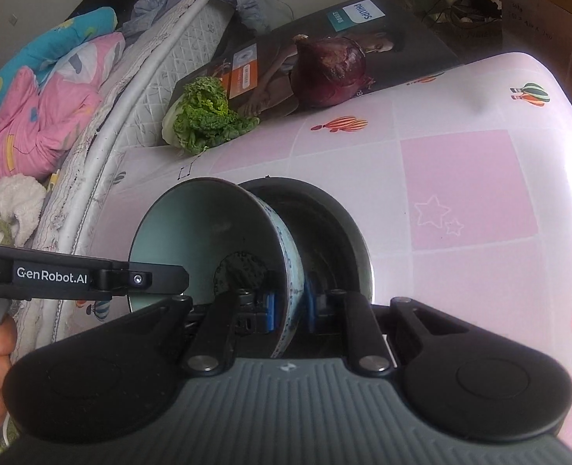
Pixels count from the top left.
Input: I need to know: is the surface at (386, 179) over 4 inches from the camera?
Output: Yes.
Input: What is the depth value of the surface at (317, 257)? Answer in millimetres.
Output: Approximately 177 millimetres.
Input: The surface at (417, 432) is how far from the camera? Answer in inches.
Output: Approximately 1.5 inches.
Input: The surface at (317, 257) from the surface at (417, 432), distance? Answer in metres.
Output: Approximately 0.141 metres.
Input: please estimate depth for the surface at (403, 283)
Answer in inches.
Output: Approximately 7.2 inches.
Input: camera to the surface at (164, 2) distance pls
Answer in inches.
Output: Approximately 33.7 inches.
